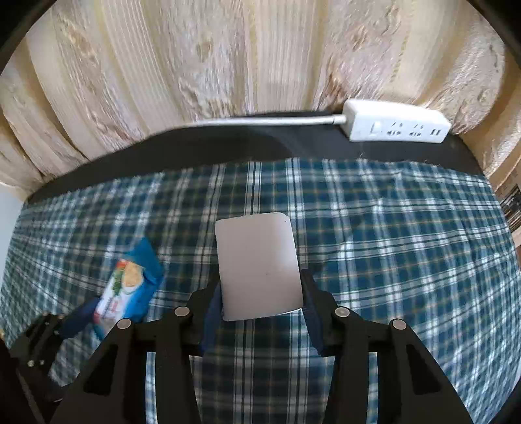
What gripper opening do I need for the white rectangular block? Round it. about 4 cm
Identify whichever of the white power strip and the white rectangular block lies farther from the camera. the white power strip
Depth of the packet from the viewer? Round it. about 13 cm
